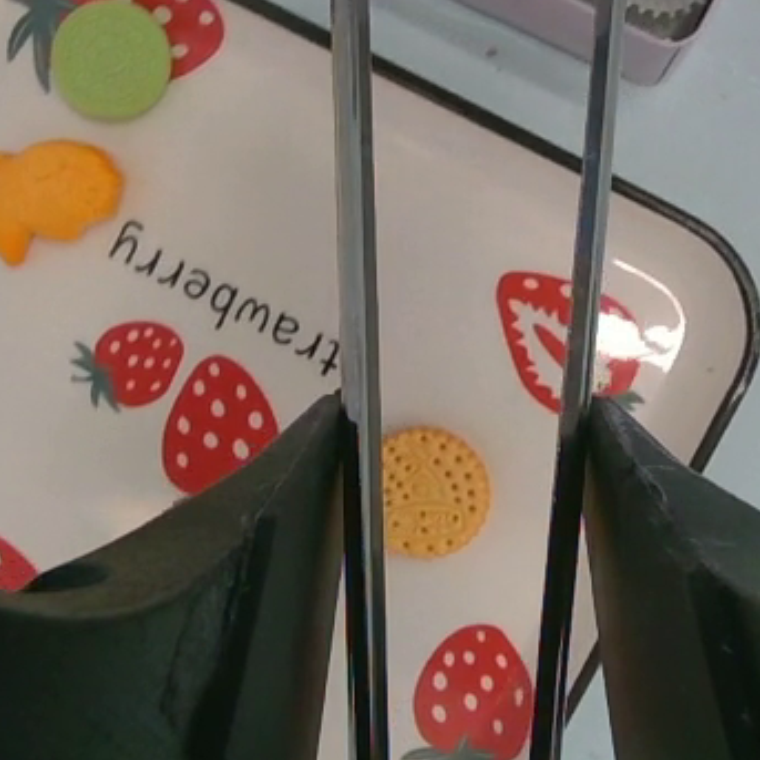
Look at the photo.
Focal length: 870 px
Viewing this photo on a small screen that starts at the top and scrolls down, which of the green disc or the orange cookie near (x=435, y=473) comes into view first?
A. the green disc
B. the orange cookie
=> A. the green disc
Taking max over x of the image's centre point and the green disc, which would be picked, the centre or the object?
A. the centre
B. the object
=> A. the centre
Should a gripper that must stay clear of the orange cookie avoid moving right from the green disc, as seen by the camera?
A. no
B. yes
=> B. yes
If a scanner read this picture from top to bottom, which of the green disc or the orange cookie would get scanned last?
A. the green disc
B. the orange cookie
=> B. the orange cookie
